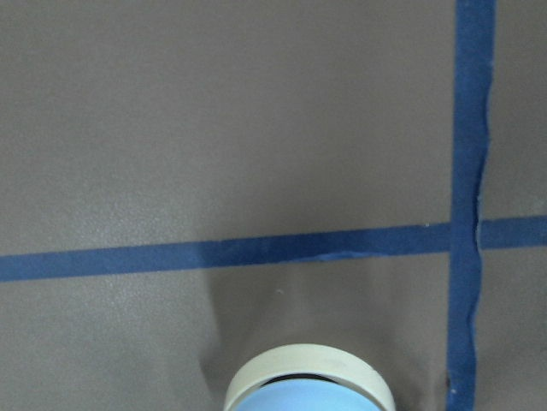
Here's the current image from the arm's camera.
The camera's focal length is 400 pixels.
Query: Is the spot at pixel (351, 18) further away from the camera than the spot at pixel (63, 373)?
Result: no
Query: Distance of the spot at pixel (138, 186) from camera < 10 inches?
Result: yes
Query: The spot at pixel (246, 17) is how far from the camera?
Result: 4.8 inches
